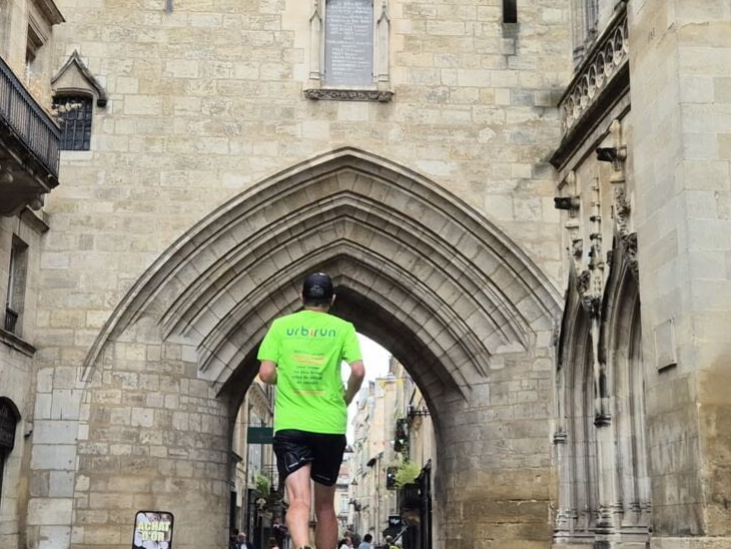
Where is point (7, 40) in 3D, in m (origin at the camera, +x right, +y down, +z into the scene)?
(-4.31, -2.81, 17.55)

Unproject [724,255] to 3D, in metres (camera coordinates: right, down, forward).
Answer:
(2.73, -0.14, 11.23)

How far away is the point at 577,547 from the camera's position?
17605 mm

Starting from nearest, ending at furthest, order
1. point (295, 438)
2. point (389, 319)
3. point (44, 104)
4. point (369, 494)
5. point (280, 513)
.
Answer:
point (295, 438) → point (44, 104) → point (389, 319) → point (280, 513) → point (369, 494)

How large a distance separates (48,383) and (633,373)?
7.50 meters

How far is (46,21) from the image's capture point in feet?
62.6

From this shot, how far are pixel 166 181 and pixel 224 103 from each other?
1.30 metres

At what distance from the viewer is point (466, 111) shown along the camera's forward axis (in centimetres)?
1962

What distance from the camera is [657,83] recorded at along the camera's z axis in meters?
12.2

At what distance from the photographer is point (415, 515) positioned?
134ft

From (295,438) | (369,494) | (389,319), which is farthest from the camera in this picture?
(369,494)

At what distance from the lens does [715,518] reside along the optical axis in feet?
35.3

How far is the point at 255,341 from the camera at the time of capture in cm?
2040

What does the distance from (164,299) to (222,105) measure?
8.71 ft

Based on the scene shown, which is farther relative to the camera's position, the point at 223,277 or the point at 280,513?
the point at 280,513

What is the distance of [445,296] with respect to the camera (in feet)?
65.1

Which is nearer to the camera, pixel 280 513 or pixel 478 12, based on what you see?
pixel 478 12

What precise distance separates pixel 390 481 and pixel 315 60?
89.7 ft

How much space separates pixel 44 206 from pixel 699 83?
10.1 metres

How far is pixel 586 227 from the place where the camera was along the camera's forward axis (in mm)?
17318

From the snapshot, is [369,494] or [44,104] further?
[369,494]

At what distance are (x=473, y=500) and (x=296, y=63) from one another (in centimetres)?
621

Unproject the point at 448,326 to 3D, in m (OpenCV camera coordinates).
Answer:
(1.12, 0.69, 20.02)
